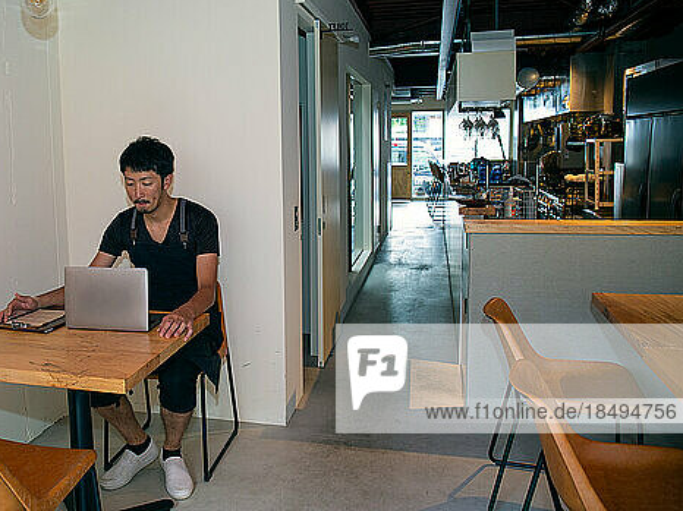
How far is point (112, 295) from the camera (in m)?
2.383
